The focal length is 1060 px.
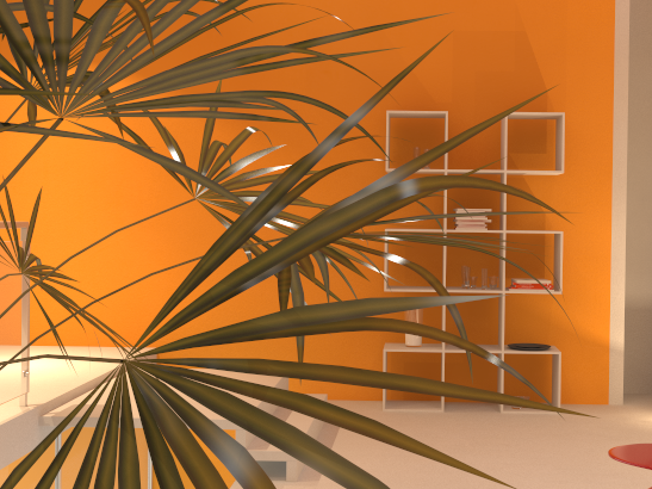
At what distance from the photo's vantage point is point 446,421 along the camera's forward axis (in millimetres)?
6695

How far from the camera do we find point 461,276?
7152 millimetres

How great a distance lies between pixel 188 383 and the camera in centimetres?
131

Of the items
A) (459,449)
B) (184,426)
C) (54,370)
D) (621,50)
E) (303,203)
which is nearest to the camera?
(184,426)

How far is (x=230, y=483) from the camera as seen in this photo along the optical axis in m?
7.55

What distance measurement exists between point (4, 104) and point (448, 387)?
6985 mm

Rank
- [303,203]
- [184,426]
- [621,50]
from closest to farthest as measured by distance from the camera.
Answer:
[184,426] < [303,203] < [621,50]

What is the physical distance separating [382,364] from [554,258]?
4.65 ft

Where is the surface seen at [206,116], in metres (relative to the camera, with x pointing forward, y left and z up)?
(1.98, 0.22, 0.24)

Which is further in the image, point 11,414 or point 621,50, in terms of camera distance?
point 621,50

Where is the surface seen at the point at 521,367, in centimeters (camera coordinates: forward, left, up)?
(735, -137, -87)

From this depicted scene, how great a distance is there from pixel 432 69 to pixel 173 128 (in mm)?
1864

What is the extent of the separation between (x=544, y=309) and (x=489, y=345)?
1.53ft

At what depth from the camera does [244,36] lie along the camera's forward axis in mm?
7462

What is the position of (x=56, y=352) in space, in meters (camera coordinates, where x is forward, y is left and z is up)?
(7.30, 1.81, -0.73)

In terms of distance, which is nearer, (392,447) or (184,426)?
(184,426)

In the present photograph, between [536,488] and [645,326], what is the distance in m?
3.09

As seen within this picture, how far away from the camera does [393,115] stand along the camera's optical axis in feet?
23.4

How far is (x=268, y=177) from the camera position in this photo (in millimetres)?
3212

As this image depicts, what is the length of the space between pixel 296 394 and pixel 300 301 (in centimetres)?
127

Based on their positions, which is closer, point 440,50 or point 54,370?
point 54,370

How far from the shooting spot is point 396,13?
7364 millimetres

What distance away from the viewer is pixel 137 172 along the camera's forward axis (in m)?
7.56
